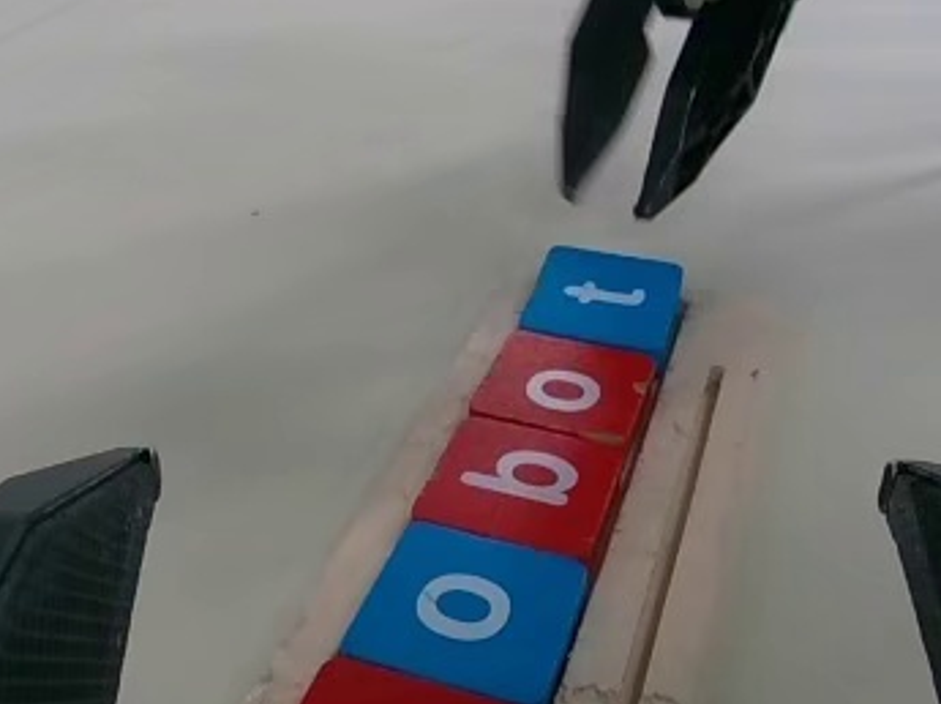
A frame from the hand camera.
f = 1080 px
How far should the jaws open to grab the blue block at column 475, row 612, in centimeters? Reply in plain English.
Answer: Probably around 3.4 cm.
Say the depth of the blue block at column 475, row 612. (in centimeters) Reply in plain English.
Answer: The camera is 17.7 cm from the blue block at column 475, row 612.
